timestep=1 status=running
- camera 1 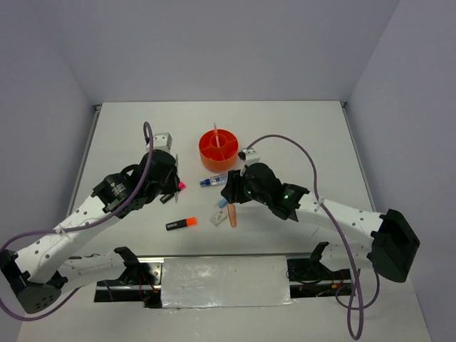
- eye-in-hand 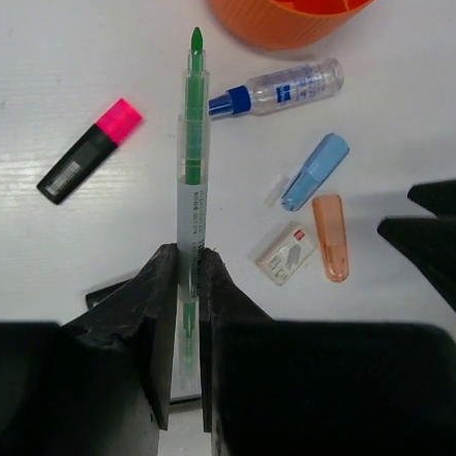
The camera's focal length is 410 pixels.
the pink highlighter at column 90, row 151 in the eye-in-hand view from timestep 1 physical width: 0.027 metres
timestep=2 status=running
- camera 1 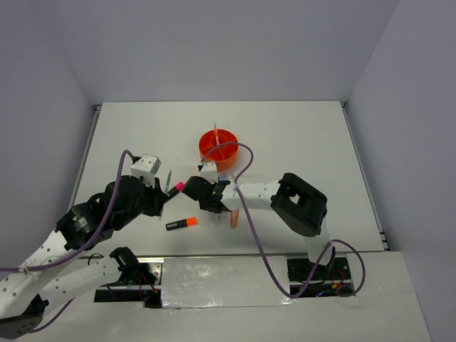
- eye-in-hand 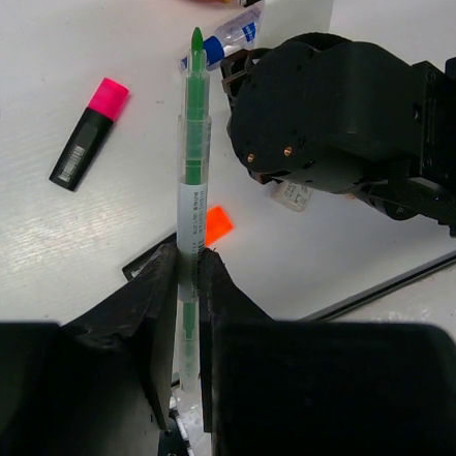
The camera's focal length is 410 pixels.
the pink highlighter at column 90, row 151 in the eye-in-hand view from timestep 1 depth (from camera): 0.337 metres
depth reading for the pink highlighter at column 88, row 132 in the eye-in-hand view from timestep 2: 0.354 metres
